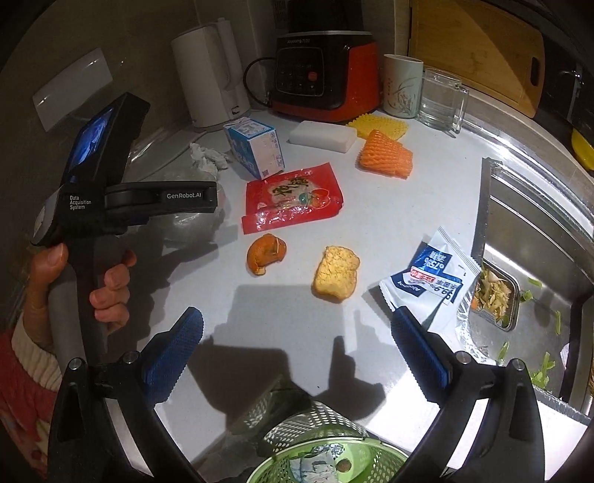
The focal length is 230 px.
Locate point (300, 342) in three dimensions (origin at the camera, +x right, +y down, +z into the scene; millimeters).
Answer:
(3, 81, 178)

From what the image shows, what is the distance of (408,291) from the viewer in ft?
0.562

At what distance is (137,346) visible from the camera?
18.2cm

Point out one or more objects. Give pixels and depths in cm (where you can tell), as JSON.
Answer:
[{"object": "steel sink", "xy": [535, 230]}, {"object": "white countertop", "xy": [282, 308], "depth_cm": 19.8}]

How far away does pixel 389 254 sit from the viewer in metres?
0.217

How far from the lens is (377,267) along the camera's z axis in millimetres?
211

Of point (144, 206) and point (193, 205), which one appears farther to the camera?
point (193, 205)

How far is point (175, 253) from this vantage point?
0.819 ft

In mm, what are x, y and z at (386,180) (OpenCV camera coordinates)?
(121, -86, 284)

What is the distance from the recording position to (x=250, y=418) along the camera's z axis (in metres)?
0.141

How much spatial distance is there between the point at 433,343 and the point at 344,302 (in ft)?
0.403

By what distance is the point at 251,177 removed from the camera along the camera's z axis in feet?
1.042

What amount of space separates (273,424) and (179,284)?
17.0cm

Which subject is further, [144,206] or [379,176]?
[379,176]

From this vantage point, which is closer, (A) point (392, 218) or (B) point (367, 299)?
(B) point (367, 299)

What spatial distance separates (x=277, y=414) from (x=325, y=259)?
143 mm

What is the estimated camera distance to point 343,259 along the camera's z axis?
208 millimetres

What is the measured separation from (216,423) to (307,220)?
22.4 cm
